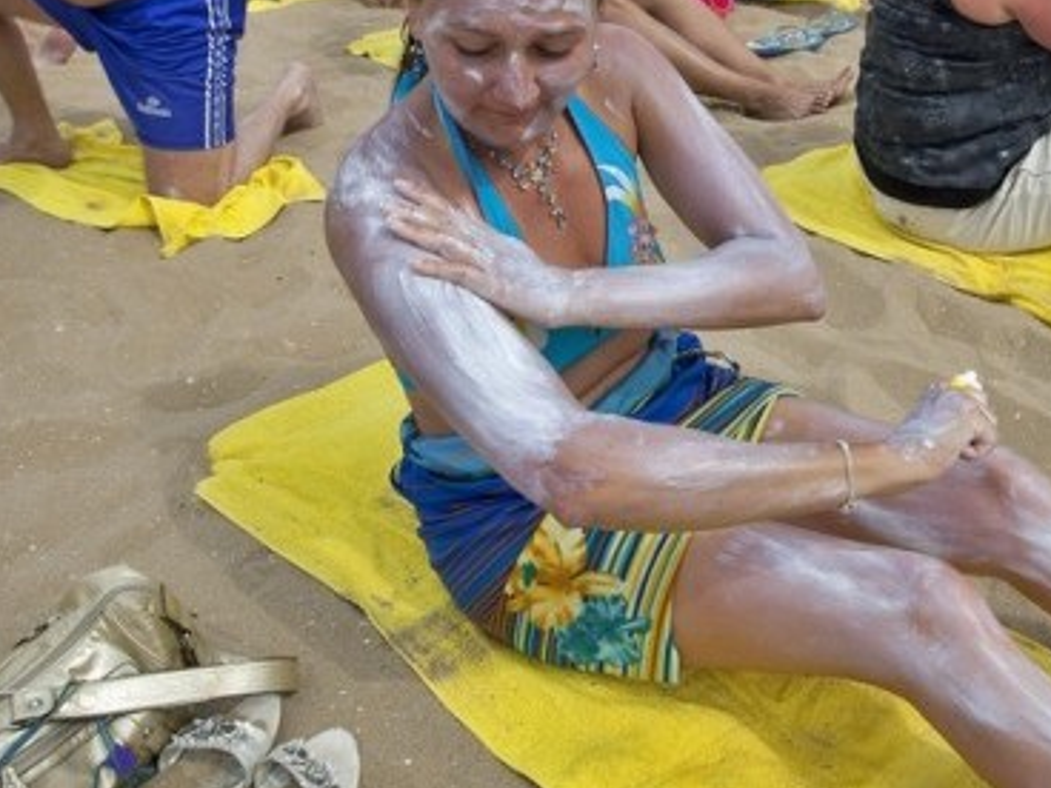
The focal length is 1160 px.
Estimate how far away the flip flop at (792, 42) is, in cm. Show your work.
Edge pixels: (750, 47), (824, 35)
True size ≈ 34.3 cm
Size in the image = √((824 − 750)² + (47 − 35)²) = 75 px
Distance = focal length × true size / size in the image = 1160 × 34.3 / 75 = 530.5 cm
